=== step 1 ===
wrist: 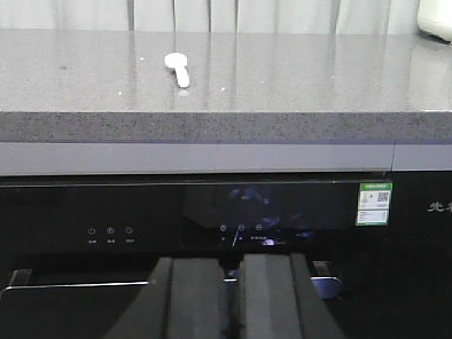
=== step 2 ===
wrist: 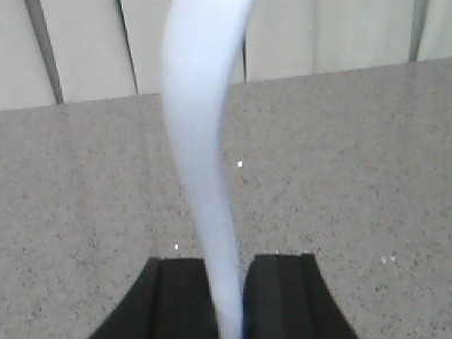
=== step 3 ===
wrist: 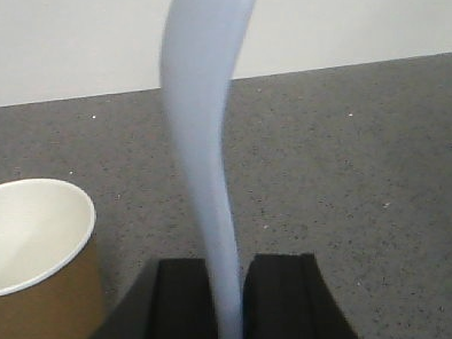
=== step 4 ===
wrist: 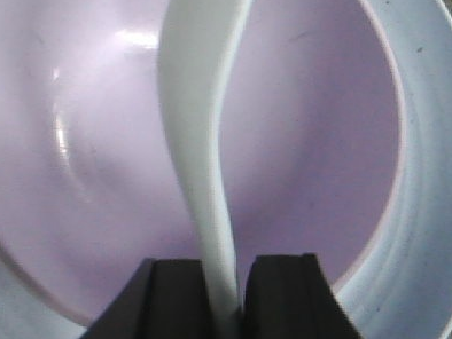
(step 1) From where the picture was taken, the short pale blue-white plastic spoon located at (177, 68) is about 0.86m away.
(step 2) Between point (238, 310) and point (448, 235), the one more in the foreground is point (238, 310).
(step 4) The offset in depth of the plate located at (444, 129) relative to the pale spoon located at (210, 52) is 0.13m.
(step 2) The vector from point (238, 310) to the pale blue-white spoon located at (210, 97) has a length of 0.04m.
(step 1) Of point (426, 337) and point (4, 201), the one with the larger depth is point (426, 337).
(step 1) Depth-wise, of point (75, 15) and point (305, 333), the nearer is point (305, 333).
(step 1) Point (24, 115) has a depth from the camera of 0.70m.
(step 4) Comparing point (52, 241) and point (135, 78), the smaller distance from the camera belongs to point (52, 241).
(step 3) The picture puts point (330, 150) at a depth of 0.56m.
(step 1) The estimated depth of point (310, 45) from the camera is 1.16m.
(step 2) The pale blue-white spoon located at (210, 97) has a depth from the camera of 0.09m.
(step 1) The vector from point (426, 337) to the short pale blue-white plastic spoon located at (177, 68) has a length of 0.56m.
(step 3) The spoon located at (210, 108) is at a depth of 0.09m.
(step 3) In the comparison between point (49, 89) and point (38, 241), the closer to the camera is point (38, 241).
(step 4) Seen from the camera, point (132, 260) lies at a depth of 0.19m.
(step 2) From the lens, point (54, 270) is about 0.48m away.
